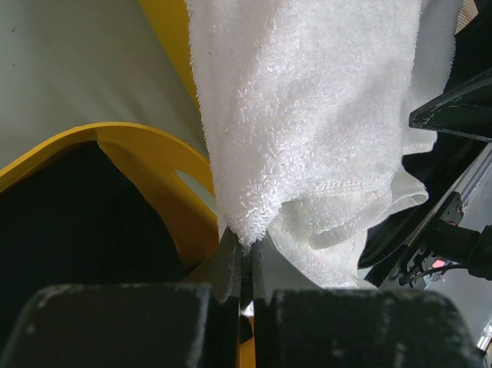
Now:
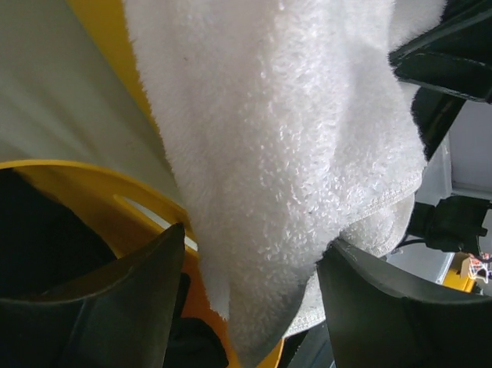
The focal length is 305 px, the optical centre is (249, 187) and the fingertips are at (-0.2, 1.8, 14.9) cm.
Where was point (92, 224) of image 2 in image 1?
[151, 202]
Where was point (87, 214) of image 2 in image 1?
[148, 191]
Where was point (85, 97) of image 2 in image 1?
[157, 101]
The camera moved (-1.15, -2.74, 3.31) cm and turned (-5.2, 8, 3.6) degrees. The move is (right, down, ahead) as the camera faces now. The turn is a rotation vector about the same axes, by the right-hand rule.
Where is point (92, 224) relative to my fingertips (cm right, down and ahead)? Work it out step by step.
Match in image 1: (151, 202)
Lens distortion: small
With the camera's turn undone = (151, 202) rotated by (5.2, -8, -3.6) degrees = (102, 182)
Disparity in y = 182 - 224 = -42 px
Pixels from centre = 182 - 187 = -5 px
Depth = (focal length * move down - pixels from centre * move ahead) / disparity = (305 * (-2.74) - (-5) * 3.31) / (-42) = (-835.7 - (-16.55)) / (-42) = -819.15 / (-42) = 19.5 cm
Right of the camera = (x - centre x) * depth / focal length = (92 - 249) * 19.5 / 305 = -10.0 cm
Down from the camera = (y - centre y) * depth / focal length = (224 - 187) * 19.5 / 305 = 2.4 cm
Offset = (right, down, depth) - fingertips = (-10.0, 2.4, 19.5) - (-0.2, 1.8, 14.9) = (-9.8, 0.6, 4.6) cm
Between the fingers? no
